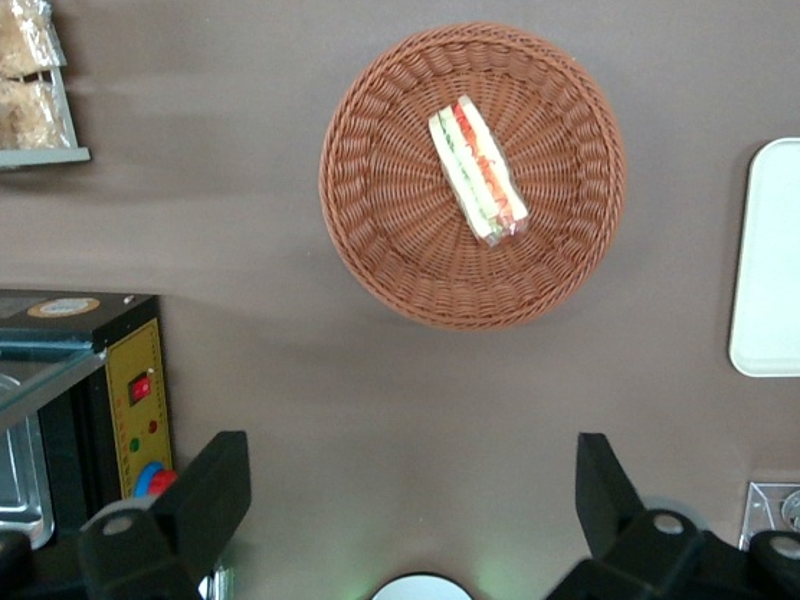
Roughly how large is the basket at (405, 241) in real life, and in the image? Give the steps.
Physical size: about 28.9 cm
Edge pixels: (472, 23), (472, 328)
Size in pixels = 328 - 23 = 305 px
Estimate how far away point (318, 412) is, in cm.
65.4
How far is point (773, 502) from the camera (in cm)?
67.0
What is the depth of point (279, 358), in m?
0.639
